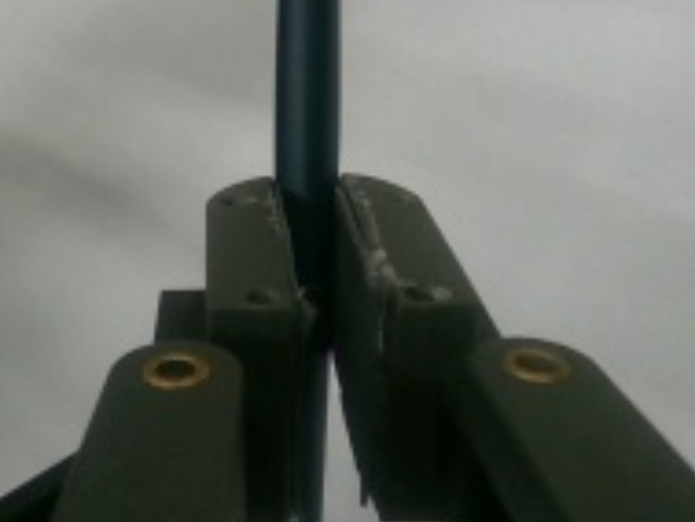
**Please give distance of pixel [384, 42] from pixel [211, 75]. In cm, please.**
Close to 5.4 cm.

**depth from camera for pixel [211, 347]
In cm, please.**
Roughly 7.1 cm from the viewpoint.

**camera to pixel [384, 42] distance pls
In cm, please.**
21.2 cm from the camera.

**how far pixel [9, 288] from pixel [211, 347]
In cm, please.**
roughly 17.7 cm

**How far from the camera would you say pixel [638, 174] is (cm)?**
The depth is 16.7 cm.

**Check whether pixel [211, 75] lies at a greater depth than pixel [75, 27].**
no

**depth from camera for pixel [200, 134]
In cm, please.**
It's roughly 22.3 cm from the lens.

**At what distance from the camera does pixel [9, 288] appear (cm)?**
Maybe 22.5 cm.

